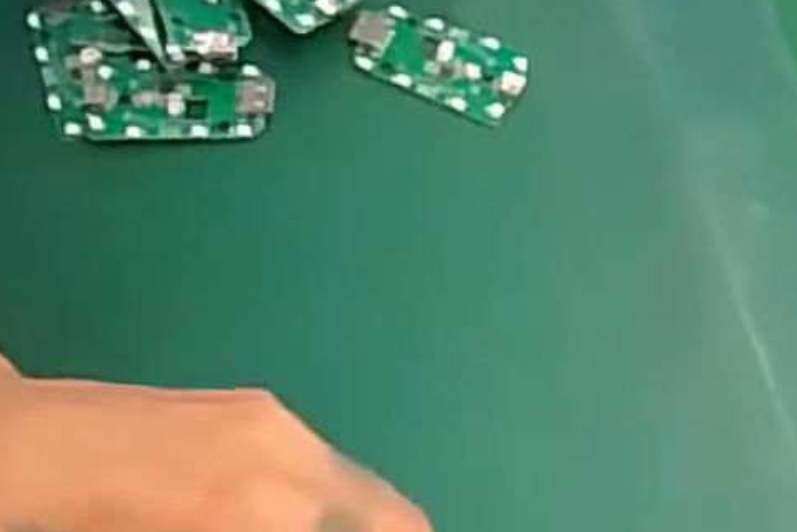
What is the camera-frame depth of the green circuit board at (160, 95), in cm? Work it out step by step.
Edge pixels: (45, 101), (274, 101)
Physical size across the line of sight ≈ 8.0 cm
Size in the image = 274 - 45 = 229 px
Focal length ≈ 1240 px
Distance from the camera = focal length × physical size / size in the image = 1240 × 8.0 / 229 = 43.3 cm
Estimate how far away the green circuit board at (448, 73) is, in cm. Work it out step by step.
Edge pixels: (351, 22), (522, 97)
Physical size across the line of sight ≈ 6.6 cm
Size in the image = √((522 - 351)² + (97 - 22)²) = 187 px
Distance from the camera = focal length × physical size / size in the image = 1240 × 6.6 / 187 = 43.8 cm
